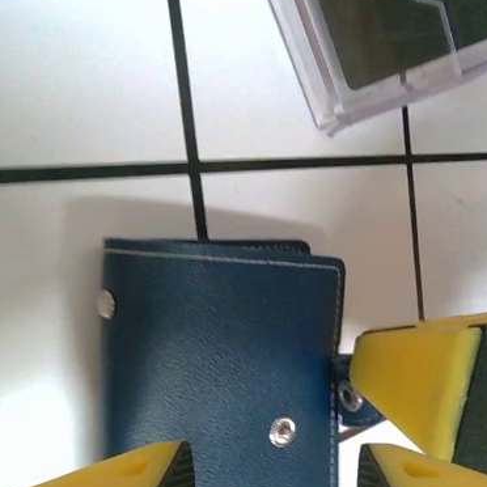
[request] Need depth of the navy-blue folding wallet seen at (223, 330) from the camera. Roughly is fine. Spell it out.
[reply] Fourteen centimetres.
[request] How close are the fingertips to the round silver stud seen at (284, 428), distance-wise? Roughly is fine. Spell it out.
[reply] Six centimetres.
[request] Which way is the navy-blue folding wallet seen at (223, 330), left or right of the gripper jaws?
[reply] Left.
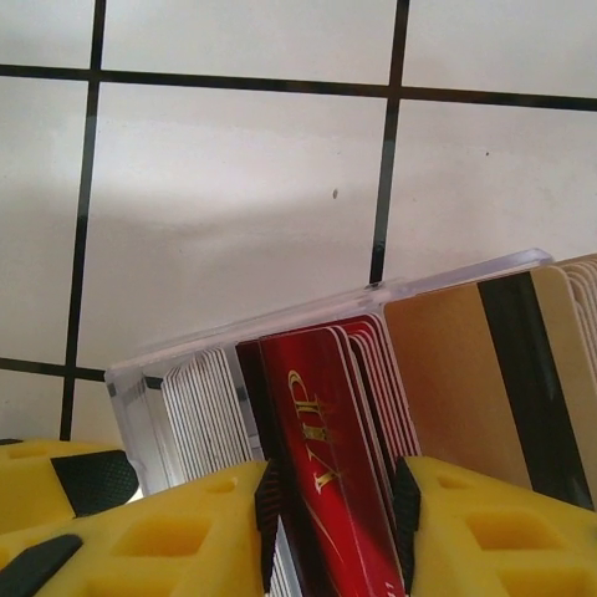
[request] Need depth of the dark red card seen at (310, 373) from the camera. Roughly is fine. Spell it out.
[reply] Ten centimetres.
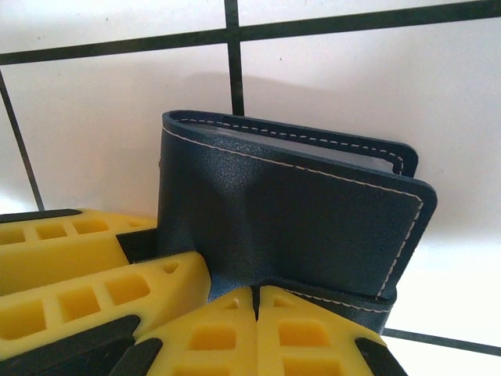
[request] Need depth of the card holder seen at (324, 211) from the camera. Roughly is fine. Spell it out.
[reply] Eight centimetres.
